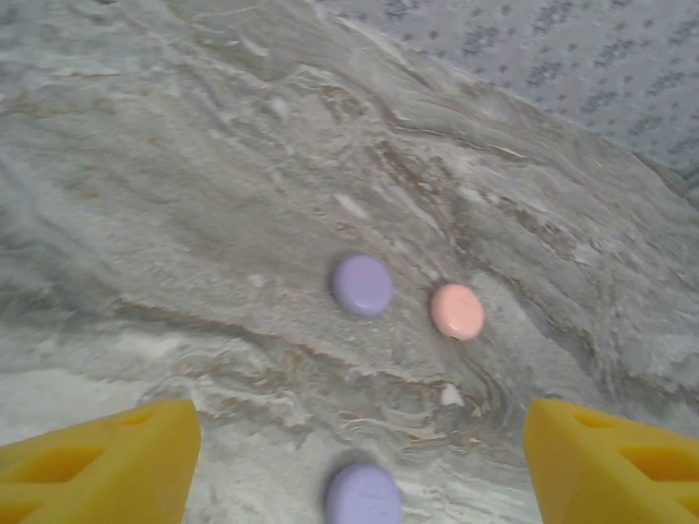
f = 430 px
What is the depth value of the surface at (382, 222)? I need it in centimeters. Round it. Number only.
38

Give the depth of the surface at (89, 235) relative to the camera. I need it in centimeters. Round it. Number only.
26

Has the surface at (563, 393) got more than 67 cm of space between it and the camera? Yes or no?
No

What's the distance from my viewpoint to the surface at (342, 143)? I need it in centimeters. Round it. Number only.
40

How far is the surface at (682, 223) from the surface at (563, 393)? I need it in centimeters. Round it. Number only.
46

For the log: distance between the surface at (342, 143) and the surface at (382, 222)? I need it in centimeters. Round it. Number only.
8

